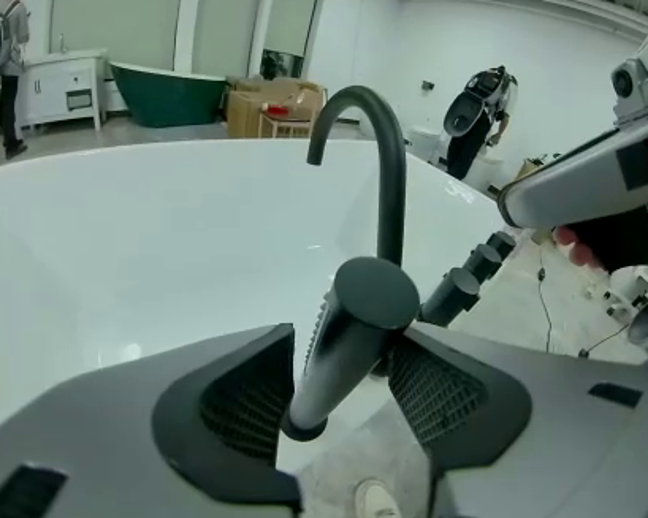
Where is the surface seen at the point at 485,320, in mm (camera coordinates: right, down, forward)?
(840, 364, 1131)

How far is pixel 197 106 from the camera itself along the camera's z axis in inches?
83.01

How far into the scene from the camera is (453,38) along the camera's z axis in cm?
216.7

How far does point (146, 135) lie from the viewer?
1843mm

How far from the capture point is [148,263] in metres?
0.653

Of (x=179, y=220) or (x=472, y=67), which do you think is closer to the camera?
(x=179, y=220)

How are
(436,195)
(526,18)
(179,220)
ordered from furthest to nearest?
1. (526,18)
2. (436,195)
3. (179,220)

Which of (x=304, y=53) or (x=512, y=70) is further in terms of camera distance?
(x=304, y=53)

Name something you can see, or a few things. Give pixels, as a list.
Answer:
- handle (350, 330)

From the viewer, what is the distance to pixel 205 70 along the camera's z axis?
2307mm

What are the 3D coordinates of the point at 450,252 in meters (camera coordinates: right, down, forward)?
(0.514, -0.010, 0.906)

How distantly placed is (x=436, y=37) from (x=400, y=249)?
417.8cm

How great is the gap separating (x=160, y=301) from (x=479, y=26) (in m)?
4.228

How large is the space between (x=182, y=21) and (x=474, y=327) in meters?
3.907

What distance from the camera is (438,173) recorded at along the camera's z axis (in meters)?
0.877

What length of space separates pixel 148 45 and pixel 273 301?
129.93 inches

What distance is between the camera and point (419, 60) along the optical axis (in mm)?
2730

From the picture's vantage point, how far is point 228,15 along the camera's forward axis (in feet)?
6.207
